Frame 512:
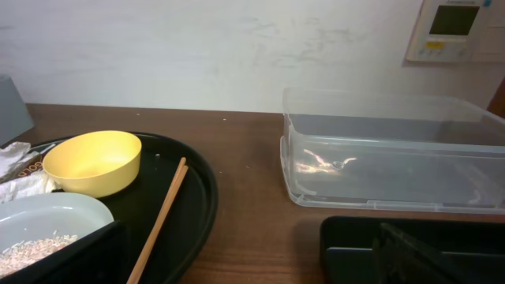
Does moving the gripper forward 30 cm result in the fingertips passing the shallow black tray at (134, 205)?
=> yes
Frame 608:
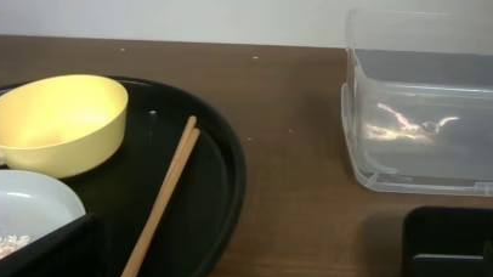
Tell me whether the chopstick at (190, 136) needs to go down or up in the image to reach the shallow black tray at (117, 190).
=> down
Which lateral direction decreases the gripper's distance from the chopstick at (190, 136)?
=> left
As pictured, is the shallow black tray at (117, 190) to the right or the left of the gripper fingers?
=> left
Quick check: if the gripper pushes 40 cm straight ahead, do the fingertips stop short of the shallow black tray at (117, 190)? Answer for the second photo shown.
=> no
